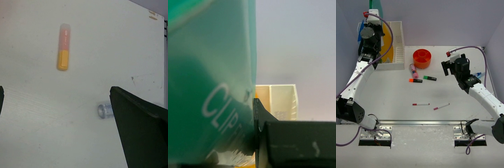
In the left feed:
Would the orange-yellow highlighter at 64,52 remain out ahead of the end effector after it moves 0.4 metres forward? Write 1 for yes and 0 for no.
0
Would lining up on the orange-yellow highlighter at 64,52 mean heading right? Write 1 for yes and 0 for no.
1
